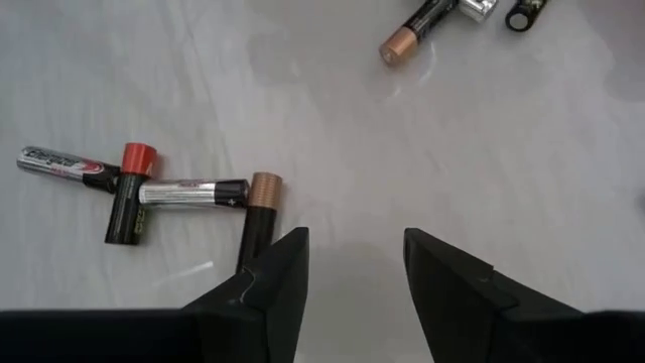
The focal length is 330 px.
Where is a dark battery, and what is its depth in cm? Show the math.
Location: (139, 154)
Endpoints: (122, 243), (143, 145)
Size in the image = sqrt((143 - 122)^2 + (243 - 145)^2) = 100 px
True size: about 4.7 cm
Depth = focal length * true size / size in the image = 330 * 4.7 / 100 = 15.5 cm
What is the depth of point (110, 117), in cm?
17.6
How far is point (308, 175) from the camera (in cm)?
16.1
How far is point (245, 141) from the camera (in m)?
0.168
